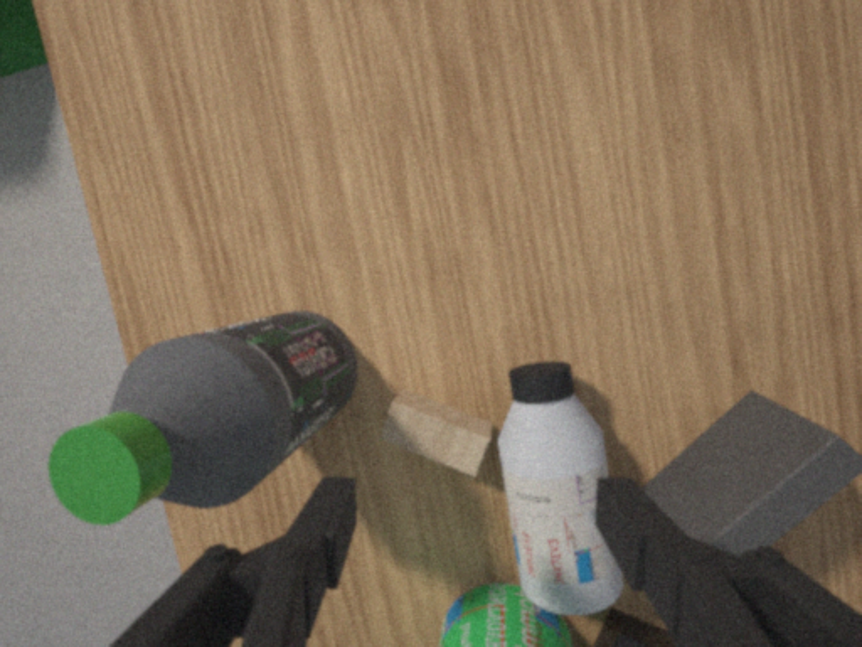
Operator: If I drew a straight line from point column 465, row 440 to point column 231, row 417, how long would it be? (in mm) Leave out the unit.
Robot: 118
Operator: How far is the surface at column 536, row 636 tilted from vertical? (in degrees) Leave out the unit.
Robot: 0
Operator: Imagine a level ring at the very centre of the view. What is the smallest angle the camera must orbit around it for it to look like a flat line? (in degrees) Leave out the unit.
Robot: 78
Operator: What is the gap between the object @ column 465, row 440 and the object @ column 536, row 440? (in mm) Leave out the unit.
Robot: 4
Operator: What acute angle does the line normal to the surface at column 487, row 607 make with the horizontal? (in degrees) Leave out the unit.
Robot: 0
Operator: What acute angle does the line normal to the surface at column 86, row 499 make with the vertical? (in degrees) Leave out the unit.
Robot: 0
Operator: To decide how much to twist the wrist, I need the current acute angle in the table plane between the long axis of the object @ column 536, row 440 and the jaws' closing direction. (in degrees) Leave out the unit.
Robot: 81
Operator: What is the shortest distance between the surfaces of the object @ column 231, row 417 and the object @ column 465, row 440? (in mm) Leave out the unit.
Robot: 26
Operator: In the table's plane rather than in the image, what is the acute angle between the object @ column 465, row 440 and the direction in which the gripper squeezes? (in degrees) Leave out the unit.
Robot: 20
